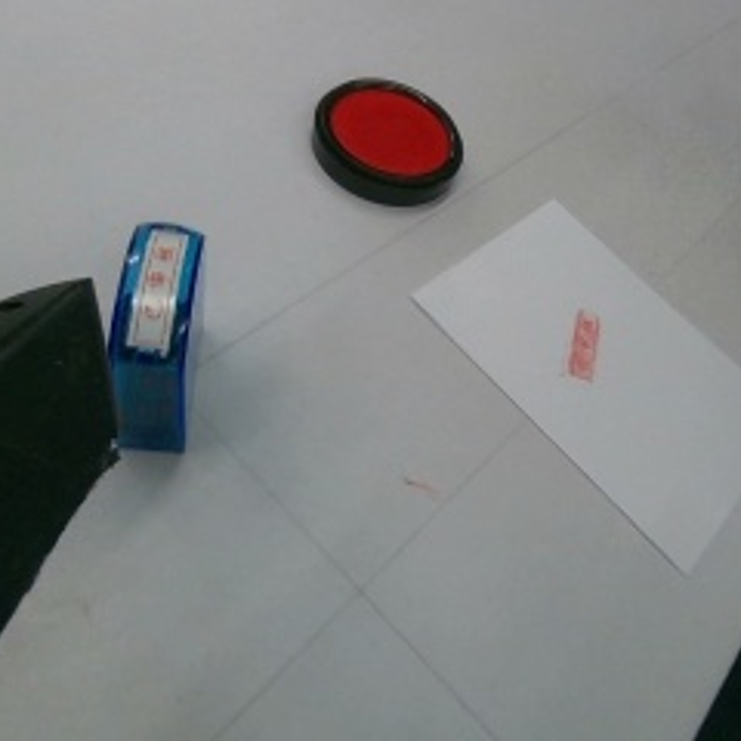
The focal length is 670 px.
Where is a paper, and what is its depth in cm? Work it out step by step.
Location: (637, 396)
Endpoints: (487, 244), (738, 495)
Span in the image = √((738 − 487)² + (495 − 244)²) = 355 px
True span ≈ 14.5 cm
Depth = focal length × true span / span in the image = 670 × 14.5 / 355 = 27.4 cm
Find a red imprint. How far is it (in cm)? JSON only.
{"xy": [585, 347], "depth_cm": 27.9}
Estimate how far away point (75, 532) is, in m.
0.188
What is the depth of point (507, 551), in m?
0.223
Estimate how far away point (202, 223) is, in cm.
25.7
